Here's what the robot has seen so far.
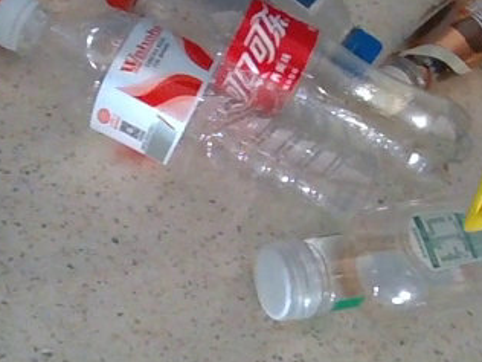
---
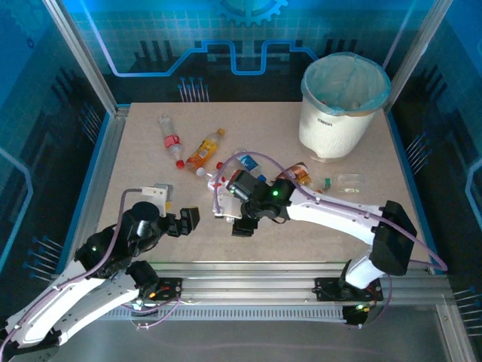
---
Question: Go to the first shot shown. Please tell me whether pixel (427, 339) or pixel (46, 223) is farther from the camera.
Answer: pixel (427, 339)

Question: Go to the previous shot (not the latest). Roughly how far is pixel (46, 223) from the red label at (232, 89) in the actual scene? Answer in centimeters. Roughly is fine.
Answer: 13 cm

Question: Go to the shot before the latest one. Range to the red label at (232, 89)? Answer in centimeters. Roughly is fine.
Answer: 35 cm

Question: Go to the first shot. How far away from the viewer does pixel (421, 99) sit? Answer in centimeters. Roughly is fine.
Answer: 40 cm

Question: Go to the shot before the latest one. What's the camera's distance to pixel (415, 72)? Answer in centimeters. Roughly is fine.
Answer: 42 cm

